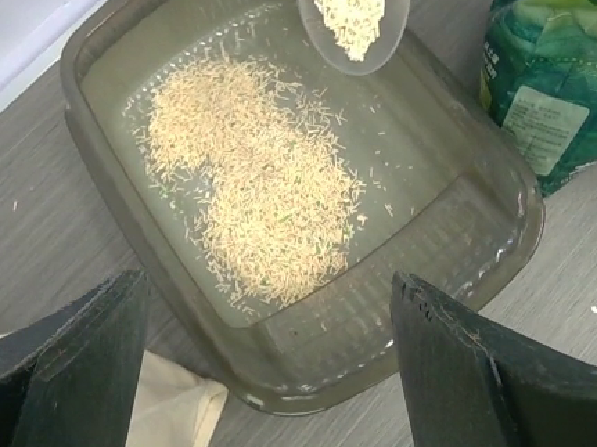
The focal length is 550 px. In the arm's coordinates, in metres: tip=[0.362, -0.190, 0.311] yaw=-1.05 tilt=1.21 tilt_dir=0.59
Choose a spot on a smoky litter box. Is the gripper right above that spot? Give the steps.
Smoky litter box: at (272, 208)
Where the gripper would land: (328, 349)
Error right in the image ≈ -0.050 m
Error up in the image ≈ 0.122 m
Image right, in the arm's axes = (cos(yaw), sin(yaw)) = (cos(-1.05), sin(-1.05)) = (0.498, -0.867)
Image up, in the arm's axes = (-sin(yaw), cos(yaw)) = (0.867, 0.498)
Move = error right * image right + error up * image up = -0.050 * (0.498, -0.867) + 0.122 * (0.867, 0.498) = (0.081, 0.104) m
Goal = tip + move = (0.362, -0.190) + (0.081, 0.104) = (0.443, -0.086) m
Distance to move = sqrt(0.081^2 + 0.104^2) = 0.132 m
Lined up (within 0.02 m)? 0.132 >= 0.02, so no
